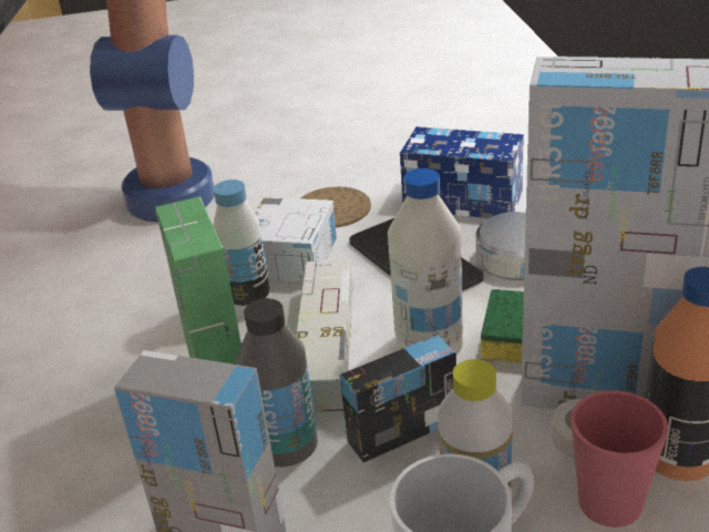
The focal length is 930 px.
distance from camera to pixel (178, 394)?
Somewhere near 23 inches.
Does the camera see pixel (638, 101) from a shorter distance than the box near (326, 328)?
yes
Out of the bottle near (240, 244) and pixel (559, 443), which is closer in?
The nearer one is pixel (559, 443).
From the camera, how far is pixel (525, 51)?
The depth is 57 inches.
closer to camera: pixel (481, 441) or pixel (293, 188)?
It's pixel (481, 441).
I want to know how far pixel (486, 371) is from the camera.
It's 25 inches away.
